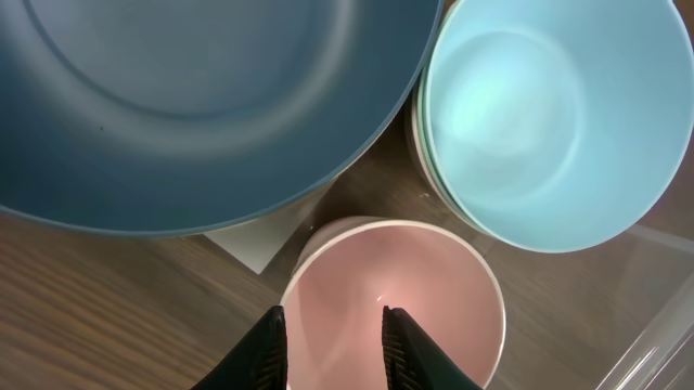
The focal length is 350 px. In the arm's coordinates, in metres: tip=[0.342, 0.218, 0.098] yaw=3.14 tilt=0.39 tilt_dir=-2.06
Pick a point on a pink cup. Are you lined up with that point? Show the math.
Pink cup: at (376, 261)
Spot straight below the gripper: (309, 240)
Gap right in the picture ≈ 0.032 m
Gap up in the picture ≈ -0.007 m
Picture right, in the arm's axes = (cos(yaw), sin(yaw)) = (cos(3.14), sin(3.14)) = (-1.000, 0.002)
Picture up, in the arm's axes = (-sin(yaw), cos(yaw)) = (-0.002, -1.000)
Move = gap right × picture right + gap up × picture up = 0.032 × (-1.000, 0.002) + (-0.007) × (-0.002, -1.000) = (-0.032, 0.007) m
New position = tip + move = (0.342, 0.218) + (-0.032, 0.007) = (0.310, 0.225) m
Length of the move = √((-0.032)² + 0.007²) = 0.033 m
Lined up (within 0.02 m)? 0.033 ≥ 0.02, so no
